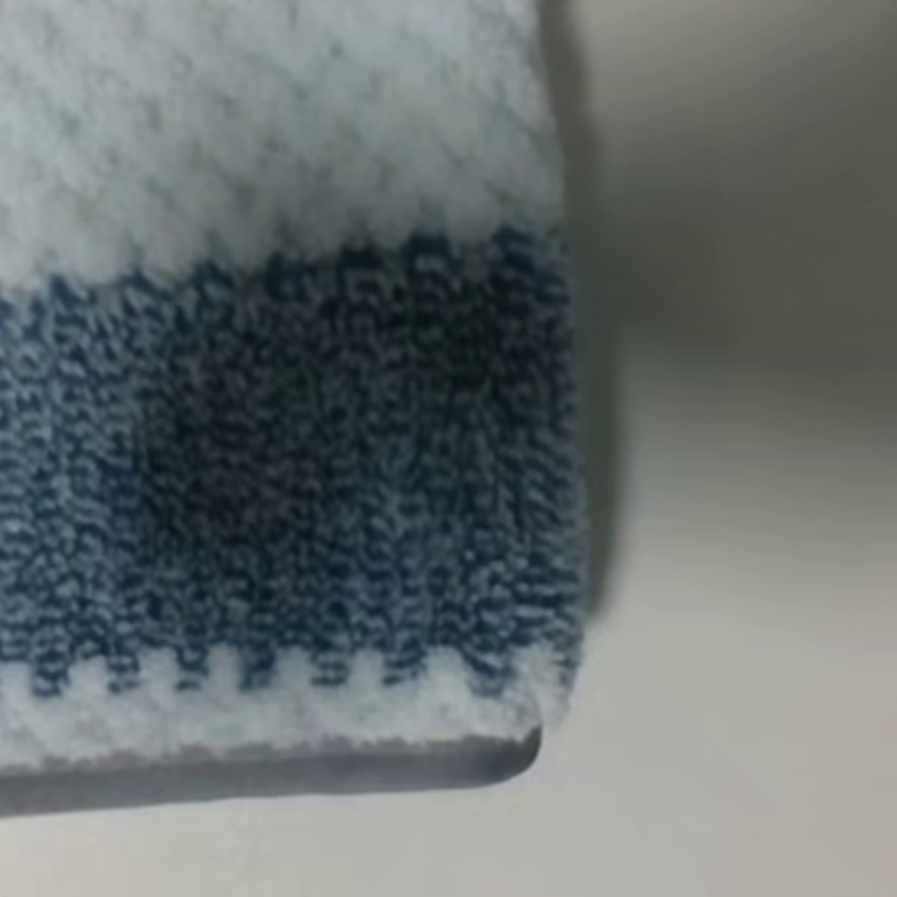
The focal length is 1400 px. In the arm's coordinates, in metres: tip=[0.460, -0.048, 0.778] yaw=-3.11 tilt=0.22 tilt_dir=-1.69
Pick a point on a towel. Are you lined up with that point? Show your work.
Towel: at (219, 529)
Where the gripper would land: (458, 649)
Offset right in the image ~ -0.026 m
Offset up in the image ~ 0.012 m
Image right, in the arm's axes = (cos(yaw), sin(yaw)) = (cos(-3.11), sin(-3.11)) = (-1.000, -0.032)
Image up, in the arm's axes = (-sin(yaw), cos(yaw)) = (0.032, -1.000)
Move = offset right * image right + offset up * image up = -0.026 * (-1.000, -0.032) + 0.012 * (0.032, -1.000) = (0.026, -0.011) m
New position = tip + move = (0.460, -0.048) + (0.026, -0.011) = (0.486, -0.059) m
Distance to move = sqrt(0.026**2 + (-0.011)**2) = 0.028 m
Lined up (within 0.02 m)? 0.028 >= 0.02, so no
